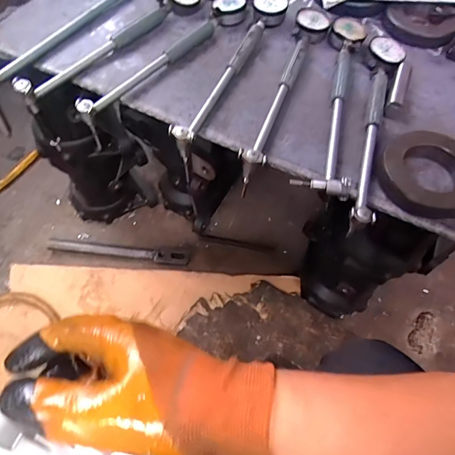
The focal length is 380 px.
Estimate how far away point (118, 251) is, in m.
0.89
